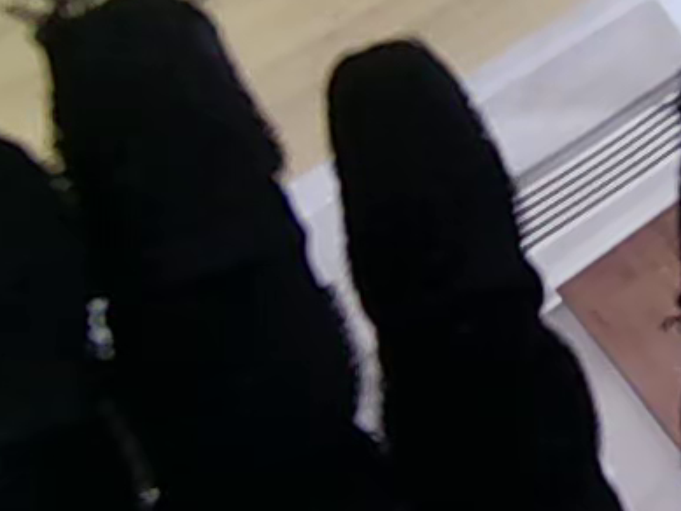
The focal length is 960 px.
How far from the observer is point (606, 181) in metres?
0.545

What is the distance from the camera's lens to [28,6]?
23.5cm

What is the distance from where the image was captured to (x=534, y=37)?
541 mm

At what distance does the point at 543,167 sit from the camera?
0.551 metres

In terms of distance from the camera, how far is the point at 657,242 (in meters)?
0.588

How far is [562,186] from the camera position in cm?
54.8

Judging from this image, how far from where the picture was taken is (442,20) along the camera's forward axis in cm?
41.1
